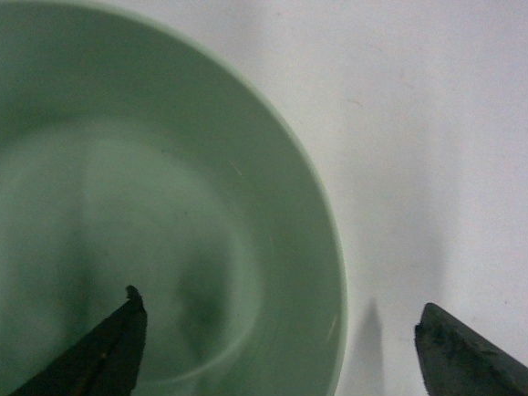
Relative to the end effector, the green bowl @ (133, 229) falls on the left.
